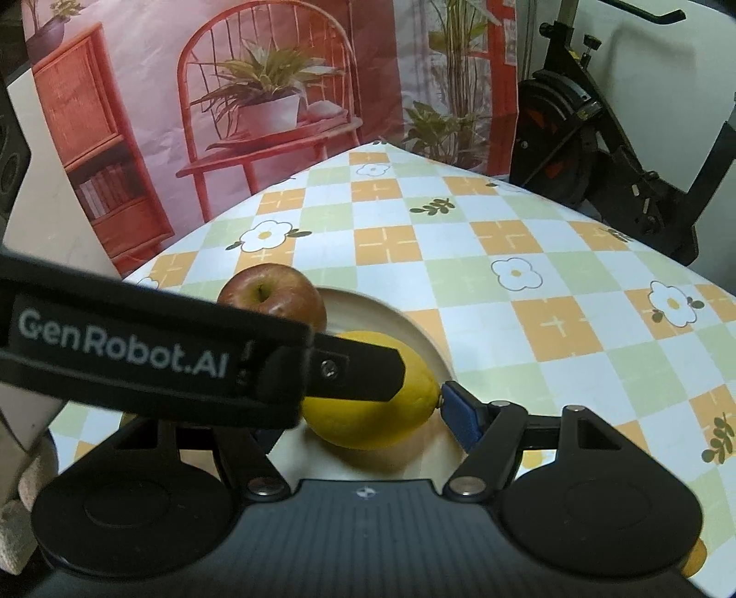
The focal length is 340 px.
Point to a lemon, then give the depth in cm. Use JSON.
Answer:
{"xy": [368, 419], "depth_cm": 12.2}

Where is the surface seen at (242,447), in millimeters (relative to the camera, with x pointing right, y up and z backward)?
(-28, -33, -70)

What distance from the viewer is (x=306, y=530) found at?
0.045m

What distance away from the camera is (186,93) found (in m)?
0.558

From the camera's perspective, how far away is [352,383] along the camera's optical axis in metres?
0.089

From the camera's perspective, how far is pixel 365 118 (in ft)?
2.479

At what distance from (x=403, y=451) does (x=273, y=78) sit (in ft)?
2.477

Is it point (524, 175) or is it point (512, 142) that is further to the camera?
point (524, 175)

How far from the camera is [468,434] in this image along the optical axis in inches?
4.09

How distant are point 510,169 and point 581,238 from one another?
0.931m

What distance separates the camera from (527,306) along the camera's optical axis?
0.741 feet

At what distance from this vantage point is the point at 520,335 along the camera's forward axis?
0.686 feet

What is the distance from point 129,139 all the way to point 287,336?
0.797 meters

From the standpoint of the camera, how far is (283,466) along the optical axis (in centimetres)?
15.9

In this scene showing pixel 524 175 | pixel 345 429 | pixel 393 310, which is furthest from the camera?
pixel 524 175

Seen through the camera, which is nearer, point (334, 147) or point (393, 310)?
point (393, 310)

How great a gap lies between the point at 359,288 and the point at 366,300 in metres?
0.052

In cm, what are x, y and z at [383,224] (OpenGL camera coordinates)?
(1.7, 7.3, -31.6)
